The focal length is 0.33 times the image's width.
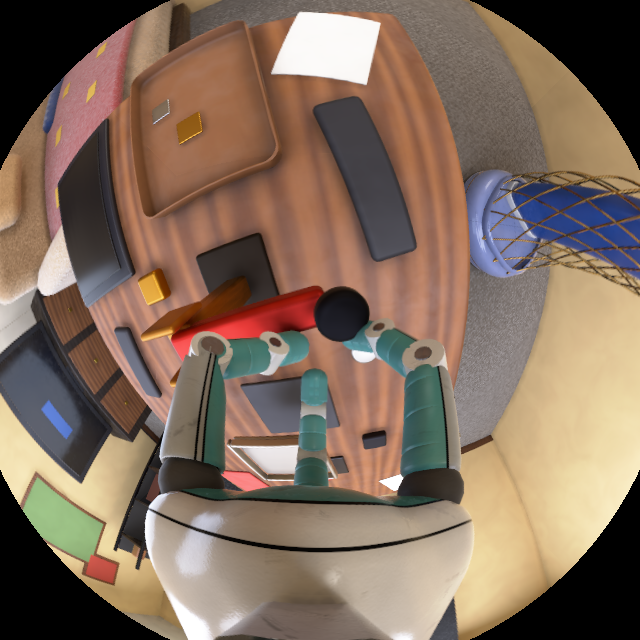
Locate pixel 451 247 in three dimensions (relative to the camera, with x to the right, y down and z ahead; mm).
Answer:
(162, -89, 218)

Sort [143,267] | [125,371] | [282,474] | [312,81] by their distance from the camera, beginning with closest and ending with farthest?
[312,81], [143,267], [282,474], [125,371]

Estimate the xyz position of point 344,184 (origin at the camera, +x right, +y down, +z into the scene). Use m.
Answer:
(0.026, -0.142, 0.192)

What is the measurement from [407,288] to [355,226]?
9.8 centimetres

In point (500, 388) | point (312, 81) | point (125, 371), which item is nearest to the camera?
point (312, 81)

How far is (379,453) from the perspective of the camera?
43.0 cm

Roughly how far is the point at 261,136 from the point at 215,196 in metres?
0.085

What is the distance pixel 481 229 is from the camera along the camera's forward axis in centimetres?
68.9

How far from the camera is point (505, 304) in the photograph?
3.461ft

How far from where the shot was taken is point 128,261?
0.213 metres

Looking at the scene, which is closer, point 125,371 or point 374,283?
point 374,283

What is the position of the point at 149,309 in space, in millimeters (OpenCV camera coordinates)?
(-268, -16, 259)

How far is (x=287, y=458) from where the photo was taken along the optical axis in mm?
249

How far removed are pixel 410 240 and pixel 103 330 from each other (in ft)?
1.857

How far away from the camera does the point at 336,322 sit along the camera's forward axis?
0.109 m

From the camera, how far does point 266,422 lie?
13.98 inches

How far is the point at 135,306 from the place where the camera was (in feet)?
0.842

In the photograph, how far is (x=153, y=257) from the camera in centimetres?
22.3

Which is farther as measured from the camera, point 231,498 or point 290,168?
point 290,168

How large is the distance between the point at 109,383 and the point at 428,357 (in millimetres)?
2076

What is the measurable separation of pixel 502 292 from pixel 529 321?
1.740 ft

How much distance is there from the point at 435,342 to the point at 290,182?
8.14 inches

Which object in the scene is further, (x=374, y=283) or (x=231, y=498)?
(x=374, y=283)
